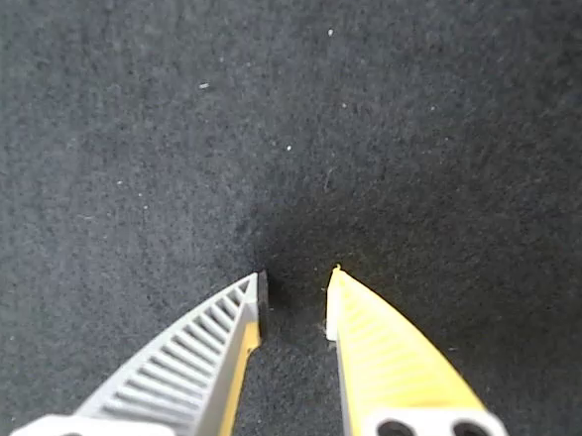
| the black cloth seen at column 130, row 102 depth from viewpoint | 10.8 cm |
| Distance (the spot at pixel column 313, row 214, the black cloth seen at column 130, row 102) | 5.2 cm |
| sensor-to-spot at pixel column 313, row 214 distance | 11.2 cm |
| the spot at pixel column 139, row 289 camera depth | 12.0 cm |
| the spot at pixel column 334, row 366 ↔ the spot at pixel column 139, row 289 distance | 5.6 cm |
